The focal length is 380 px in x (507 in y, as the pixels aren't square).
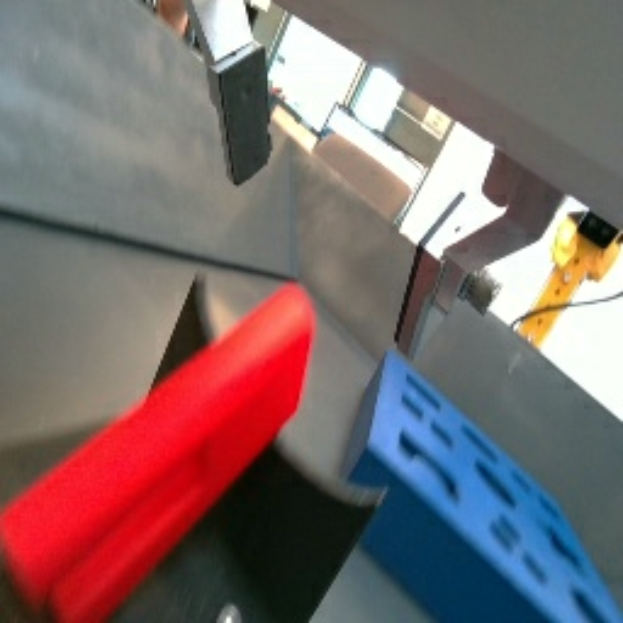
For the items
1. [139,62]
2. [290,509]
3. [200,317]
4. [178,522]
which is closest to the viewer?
[178,522]

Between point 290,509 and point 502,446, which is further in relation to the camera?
point 502,446

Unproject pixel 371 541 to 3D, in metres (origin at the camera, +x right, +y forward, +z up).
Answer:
(0.044, 0.251, -0.115)

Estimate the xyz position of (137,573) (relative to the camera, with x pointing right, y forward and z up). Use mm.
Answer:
(-56, 127, -66)

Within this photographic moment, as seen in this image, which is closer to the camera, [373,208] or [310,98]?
[373,208]

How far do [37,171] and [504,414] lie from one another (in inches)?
21.84

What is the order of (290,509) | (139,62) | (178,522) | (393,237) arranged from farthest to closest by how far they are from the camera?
(393,237) > (139,62) > (290,509) > (178,522)

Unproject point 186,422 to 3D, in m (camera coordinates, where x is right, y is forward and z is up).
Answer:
(-0.035, 0.113, -0.025)

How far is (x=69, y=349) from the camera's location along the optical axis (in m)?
0.22

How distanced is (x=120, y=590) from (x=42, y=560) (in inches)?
1.65

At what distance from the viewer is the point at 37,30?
11.96 inches

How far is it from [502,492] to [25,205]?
0.44m

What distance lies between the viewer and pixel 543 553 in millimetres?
291

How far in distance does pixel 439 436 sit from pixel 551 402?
237 millimetres

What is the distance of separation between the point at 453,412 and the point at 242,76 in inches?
15.06

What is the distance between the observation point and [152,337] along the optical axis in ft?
0.92

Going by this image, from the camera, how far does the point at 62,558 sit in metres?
0.09

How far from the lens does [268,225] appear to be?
0.58m

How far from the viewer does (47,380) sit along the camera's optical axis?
195mm

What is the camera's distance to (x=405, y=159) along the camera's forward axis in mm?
1982

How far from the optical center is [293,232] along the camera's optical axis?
0.65 m

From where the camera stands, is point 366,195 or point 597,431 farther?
point 366,195

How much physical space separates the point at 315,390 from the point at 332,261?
0.28 metres
